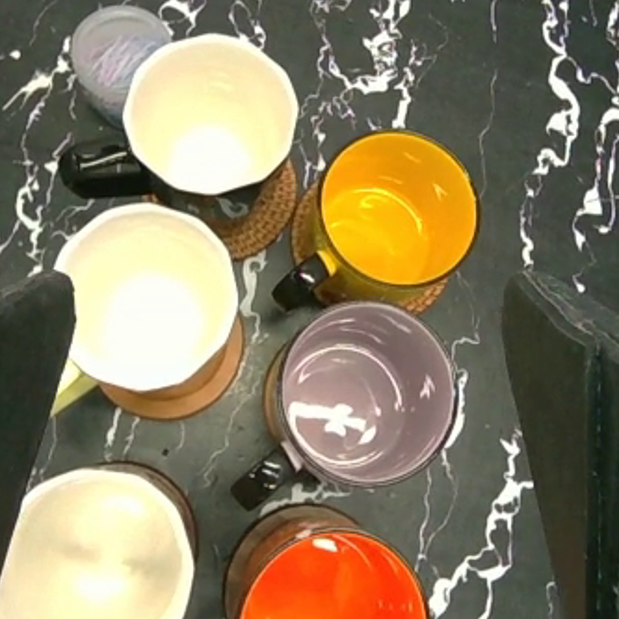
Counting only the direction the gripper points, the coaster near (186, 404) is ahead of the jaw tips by 9.7 centimetres.
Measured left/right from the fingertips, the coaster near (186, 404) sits 7.1 centimetres left.
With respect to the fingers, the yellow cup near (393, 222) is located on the right.
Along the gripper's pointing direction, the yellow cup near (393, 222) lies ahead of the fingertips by 20.3 centimetres.
